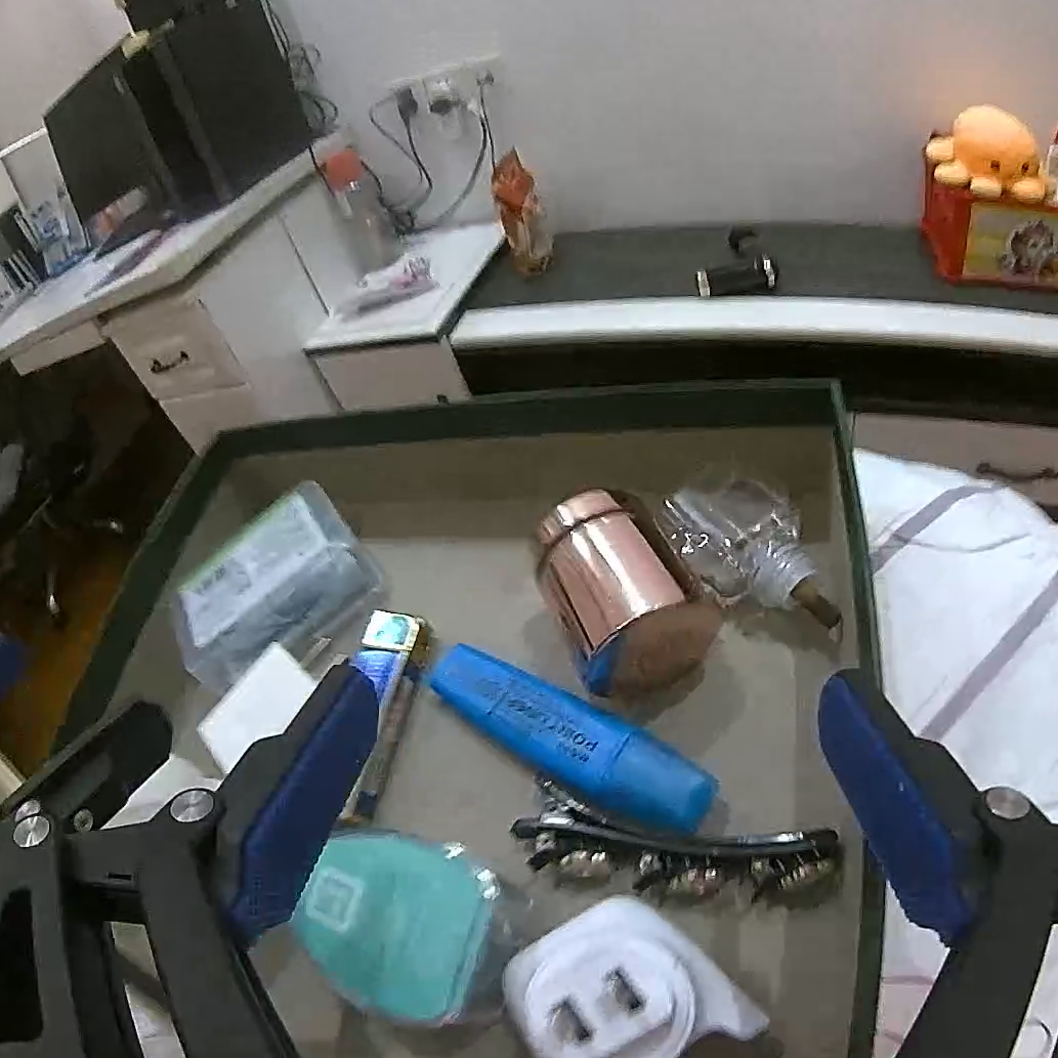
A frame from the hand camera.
Operator: Looking at the rose-gold metal cylinder at (x=637, y=619), how wide is it?
a: 41 millimetres
b: 87 millimetres
Robot: a: 41 millimetres
Operator: Okay, and how long is the rose-gold metal cylinder at (x=637, y=619)?
a: 31 millimetres
b: 46 millimetres
c: 68 millimetres
Robot: c: 68 millimetres
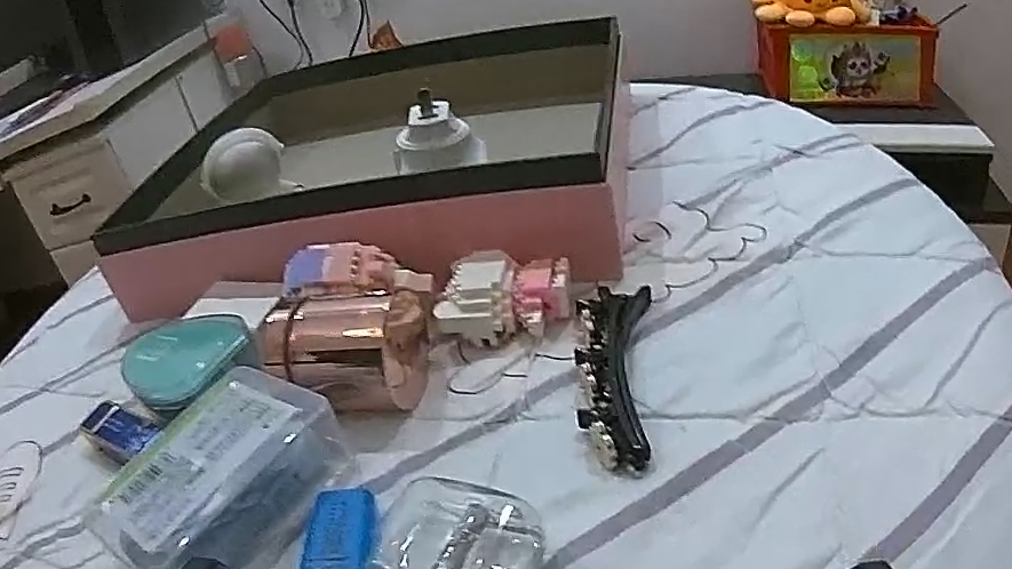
Operator: Looking at the rose-gold cylinder at (x=359, y=351), how wide is it?
a: 74 millimetres
b: 42 millimetres
Robot: b: 42 millimetres
Operator: Okay, and how long is the rose-gold cylinder at (x=359, y=351)?
a: 63 millimetres
b: 20 millimetres
c: 35 millimetres
Robot: a: 63 millimetres
